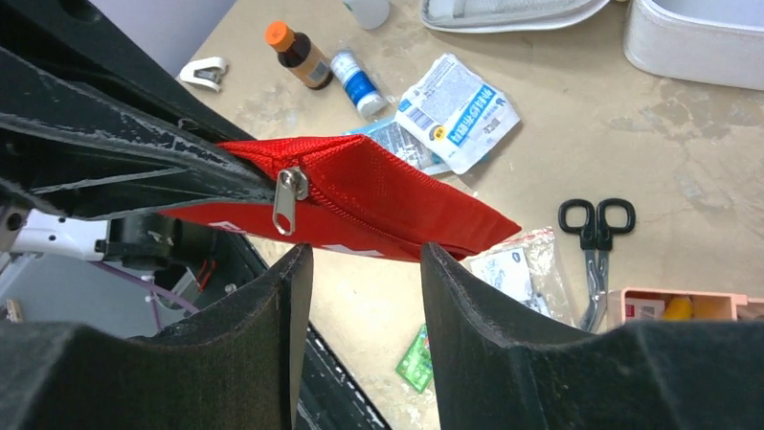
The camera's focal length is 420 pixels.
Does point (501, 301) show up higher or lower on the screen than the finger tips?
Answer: lower
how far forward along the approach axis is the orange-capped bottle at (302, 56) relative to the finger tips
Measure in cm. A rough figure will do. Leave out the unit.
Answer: 35
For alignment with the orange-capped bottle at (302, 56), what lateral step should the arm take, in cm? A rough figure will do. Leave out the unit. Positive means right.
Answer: -8
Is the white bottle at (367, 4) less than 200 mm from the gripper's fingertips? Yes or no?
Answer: no
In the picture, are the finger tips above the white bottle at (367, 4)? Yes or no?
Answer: no
